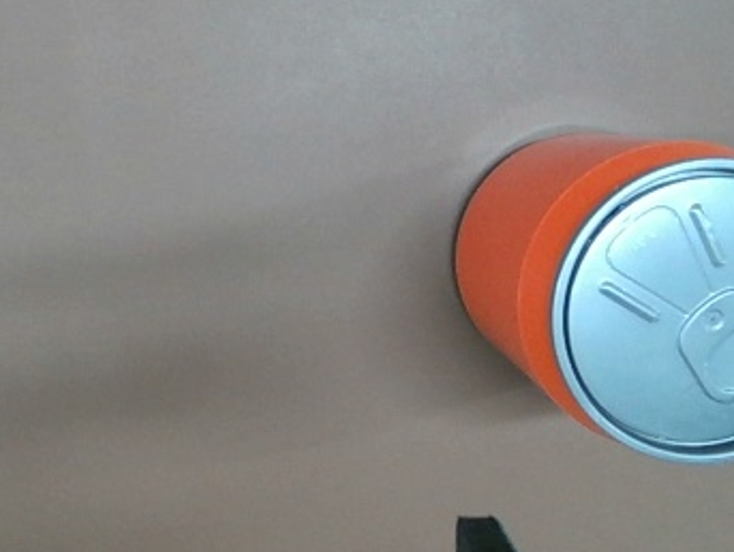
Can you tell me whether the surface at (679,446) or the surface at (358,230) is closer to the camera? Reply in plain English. In the depth comparison of the surface at (679,446) and the surface at (358,230), the closer one is the surface at (679,446).
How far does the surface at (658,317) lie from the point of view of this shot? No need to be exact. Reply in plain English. The surface at (658,317) has a depth from the camera of 461 mm.
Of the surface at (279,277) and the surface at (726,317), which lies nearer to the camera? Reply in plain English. The nearer to the camera, of the surface at (279,277) and the surface at (726,317), is the surface at (726,317).
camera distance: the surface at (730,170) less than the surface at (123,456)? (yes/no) yes
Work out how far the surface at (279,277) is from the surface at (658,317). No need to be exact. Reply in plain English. Taking depth into account, the surface at (279,277) and the surface at (658,317) are 285 mm apart.
